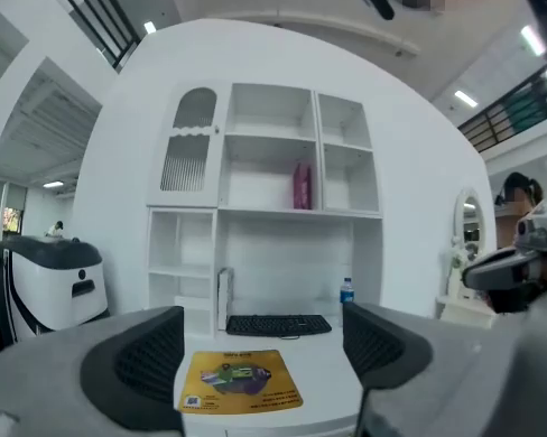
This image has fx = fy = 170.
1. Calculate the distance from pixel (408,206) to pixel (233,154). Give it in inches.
43.8
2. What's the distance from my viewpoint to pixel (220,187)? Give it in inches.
24.6
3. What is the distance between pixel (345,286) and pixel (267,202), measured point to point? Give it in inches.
22.2
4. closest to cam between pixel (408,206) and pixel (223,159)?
pixel (223,159)
